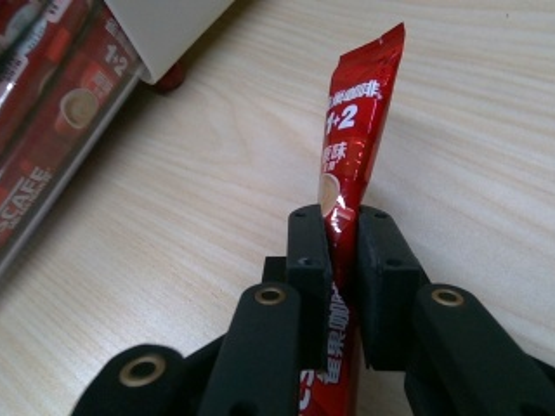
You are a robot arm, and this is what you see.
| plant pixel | No plant in this image |
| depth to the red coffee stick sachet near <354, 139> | 3.6 in |
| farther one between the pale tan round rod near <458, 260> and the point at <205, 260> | Not in the image |
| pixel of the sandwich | Not in view |
